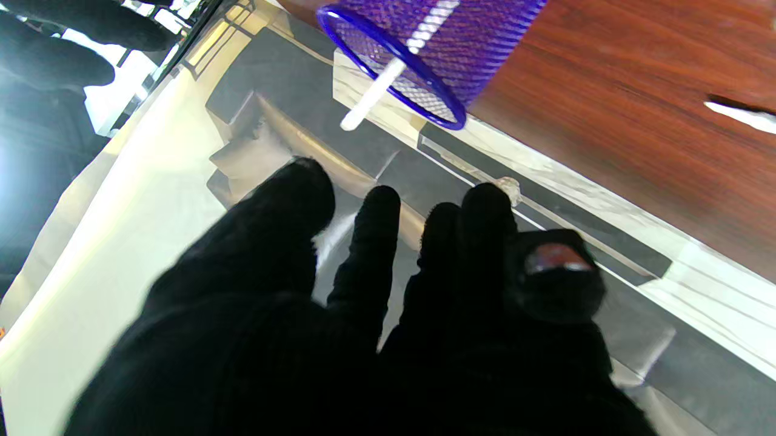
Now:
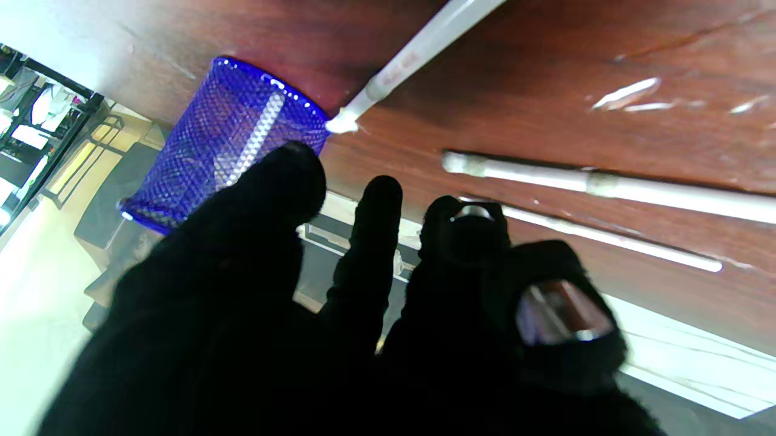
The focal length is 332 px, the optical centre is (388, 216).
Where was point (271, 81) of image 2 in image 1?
out of view
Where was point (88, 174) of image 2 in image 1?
[221, 51]
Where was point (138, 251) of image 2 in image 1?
[257, 132]
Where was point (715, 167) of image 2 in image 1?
out of view
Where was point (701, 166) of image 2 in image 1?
out of view
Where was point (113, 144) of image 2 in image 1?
[244, 25]
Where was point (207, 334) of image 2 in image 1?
on the gripper
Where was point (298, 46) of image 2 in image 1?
out of view
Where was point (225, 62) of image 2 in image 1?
out of view
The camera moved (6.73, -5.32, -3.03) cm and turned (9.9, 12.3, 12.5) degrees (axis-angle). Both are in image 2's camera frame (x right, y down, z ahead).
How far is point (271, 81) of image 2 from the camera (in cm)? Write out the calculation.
Match in image 1: out of view, so can't triangulate
Depth ≈ 17.8 cm
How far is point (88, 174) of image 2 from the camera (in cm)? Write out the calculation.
Match in image 1: (221, 51)
Lens distortion: small
With the camera's turn undone = (221, 51) rotated by (-9.9, -12.3, -12.5) degrees = (104, 148)
Shift in y = 148 - 174 = -26 px
Pixels from centre = 148 - 216 = -68 px
Depth = (focal length · move down - pixels from centre · move ahead) / shift = (332 · (-5.32) - (-68) · (-3.03)) / (-26) = (-1766.24 - 206.04) / (-26) = -1972.28 / (-26) = 75.9 cm
